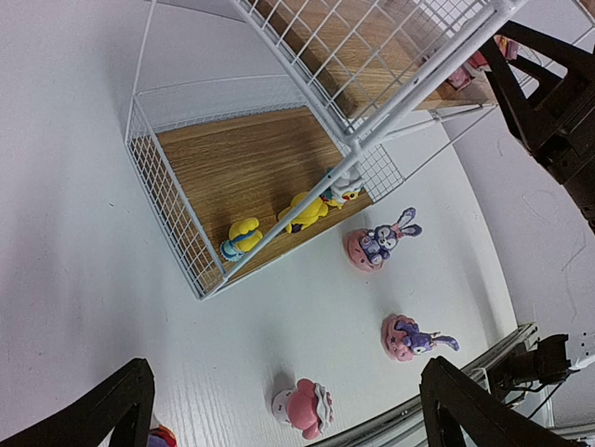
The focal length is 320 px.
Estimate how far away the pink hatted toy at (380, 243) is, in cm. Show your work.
True size: about 10.5 cm
Opposite edges: (348, 257), (421, 227)
Size in pixels = sqrt((421 - 348)^2 + (257 - 227)^2) = 79 px
Distance = focal length * true size / size in pixels = 320 * 10.5 / 79 = 42.5 cm
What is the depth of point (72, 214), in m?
0.264
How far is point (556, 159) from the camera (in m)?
0.132
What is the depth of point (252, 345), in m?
0.302
